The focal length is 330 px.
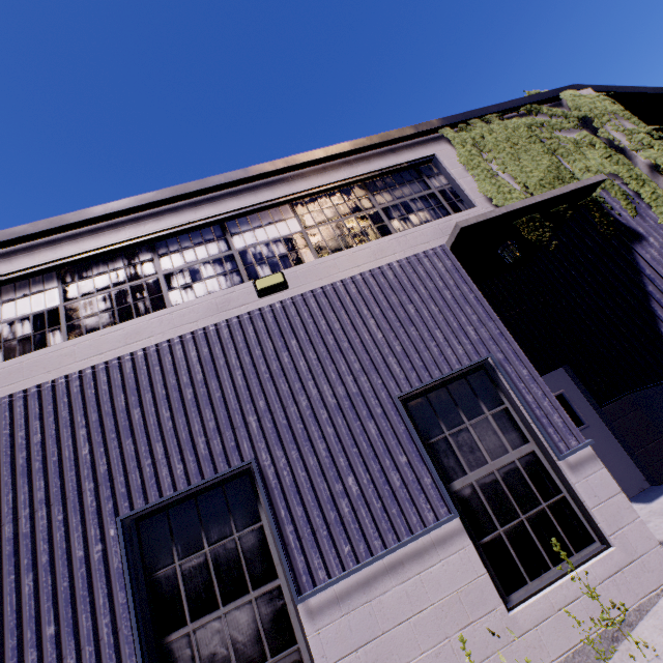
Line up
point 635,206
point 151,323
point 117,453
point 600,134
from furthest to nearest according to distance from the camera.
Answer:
1. point 600,134
2. point 635,206
3. point 151,323
4. point 117,453

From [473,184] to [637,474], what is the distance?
6213 mm

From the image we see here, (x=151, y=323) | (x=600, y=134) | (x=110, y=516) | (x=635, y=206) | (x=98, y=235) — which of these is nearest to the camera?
(x=110, y=516)

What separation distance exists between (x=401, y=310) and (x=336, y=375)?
143 centimetres

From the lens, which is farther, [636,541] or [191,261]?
[191,261]

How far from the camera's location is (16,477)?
3857 millimetres

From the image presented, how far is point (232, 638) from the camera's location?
3.44m

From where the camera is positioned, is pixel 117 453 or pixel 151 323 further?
pixel 151 323

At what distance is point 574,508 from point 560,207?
191 inches

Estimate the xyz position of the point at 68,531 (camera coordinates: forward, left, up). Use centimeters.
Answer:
(365, 289, -221)

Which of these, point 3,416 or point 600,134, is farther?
point 600,134

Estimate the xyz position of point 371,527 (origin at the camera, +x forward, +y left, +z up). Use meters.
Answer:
(3.78, -0.45, -2.24)

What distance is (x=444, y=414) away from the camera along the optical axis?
450cm

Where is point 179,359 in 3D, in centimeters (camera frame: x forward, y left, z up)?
(453, 207, -39)

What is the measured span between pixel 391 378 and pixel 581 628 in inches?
127

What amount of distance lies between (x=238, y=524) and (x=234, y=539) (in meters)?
0.15

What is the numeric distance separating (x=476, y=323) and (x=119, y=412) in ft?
16.5

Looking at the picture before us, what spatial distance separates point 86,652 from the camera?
3238 mm

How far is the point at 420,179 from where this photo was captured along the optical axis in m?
6.40

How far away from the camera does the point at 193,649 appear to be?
339cm

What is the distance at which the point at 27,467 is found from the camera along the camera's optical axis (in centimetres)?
390

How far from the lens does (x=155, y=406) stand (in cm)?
425

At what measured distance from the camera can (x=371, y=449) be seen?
4137 millimetres
